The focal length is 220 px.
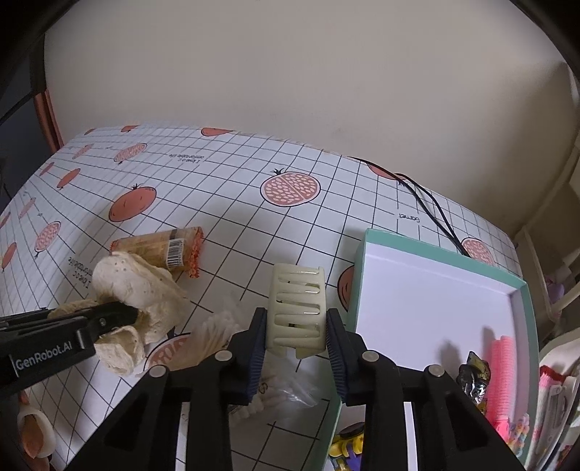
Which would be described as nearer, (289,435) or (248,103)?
(289,435)

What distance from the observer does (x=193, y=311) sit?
0.505ft

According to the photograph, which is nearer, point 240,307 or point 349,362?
point 349,362

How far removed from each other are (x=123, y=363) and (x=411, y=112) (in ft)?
1.47

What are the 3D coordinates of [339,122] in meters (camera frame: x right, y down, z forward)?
(0.077, -0.227, 0.326)

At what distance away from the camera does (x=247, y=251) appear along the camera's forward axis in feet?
0.62

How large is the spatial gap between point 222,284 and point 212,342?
0.190ft

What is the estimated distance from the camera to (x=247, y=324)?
6.03 inches

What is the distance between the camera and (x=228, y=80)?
31.3cm

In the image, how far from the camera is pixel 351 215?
0.749ft

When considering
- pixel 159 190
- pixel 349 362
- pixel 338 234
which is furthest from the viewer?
pixel 159 190

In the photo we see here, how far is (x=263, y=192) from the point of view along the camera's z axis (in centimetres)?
23.8

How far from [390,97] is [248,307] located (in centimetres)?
35.3

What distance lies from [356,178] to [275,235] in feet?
0.48

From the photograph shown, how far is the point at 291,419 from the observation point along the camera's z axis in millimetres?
117

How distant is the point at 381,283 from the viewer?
177 mm

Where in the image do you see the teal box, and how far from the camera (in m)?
[435,290], 0.176 m

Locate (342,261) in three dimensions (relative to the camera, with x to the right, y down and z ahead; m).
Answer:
(0.043, 0.005, 0.193)
